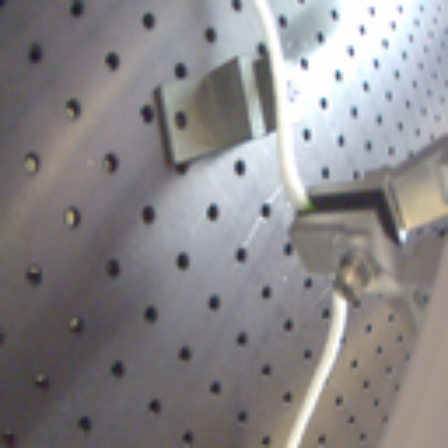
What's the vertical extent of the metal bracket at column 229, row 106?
3 centimeters
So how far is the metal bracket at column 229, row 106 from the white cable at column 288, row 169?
4 centimeters
